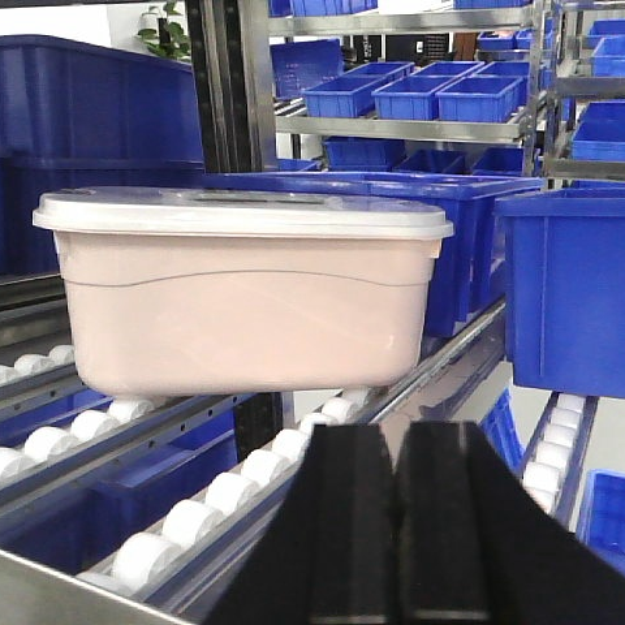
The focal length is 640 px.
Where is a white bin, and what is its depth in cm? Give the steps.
Location: (238, 306)
Edge pixels: (65, 292), (426, 292)
Apparent span = 426 - 65 = 361 px
Physical span ≈ 27.2 cm
Distance = focal length × physical span / apparent span = 640 × 27.2 / 361 = 48.2 cm
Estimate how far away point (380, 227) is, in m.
0.483
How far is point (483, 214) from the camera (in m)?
0.718
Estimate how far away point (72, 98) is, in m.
0.885
